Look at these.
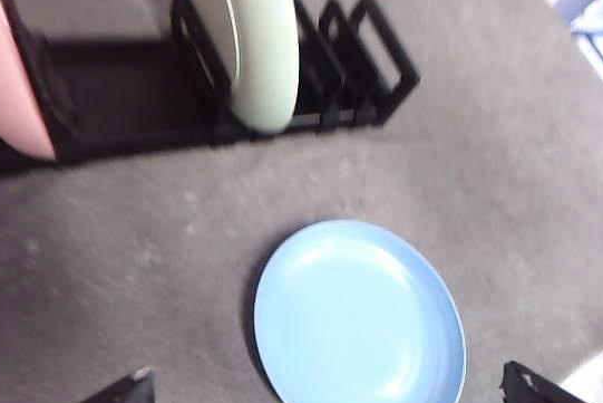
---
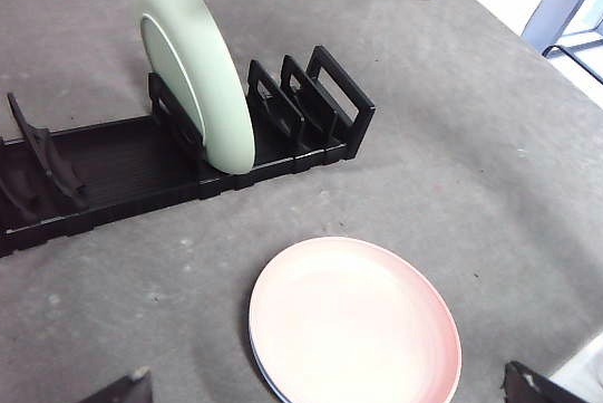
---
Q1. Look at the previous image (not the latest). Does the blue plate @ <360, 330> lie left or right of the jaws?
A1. right

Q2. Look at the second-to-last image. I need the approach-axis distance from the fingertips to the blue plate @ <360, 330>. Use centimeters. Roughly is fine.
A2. 29

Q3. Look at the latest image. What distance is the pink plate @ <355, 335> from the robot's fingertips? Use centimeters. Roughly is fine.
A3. 37

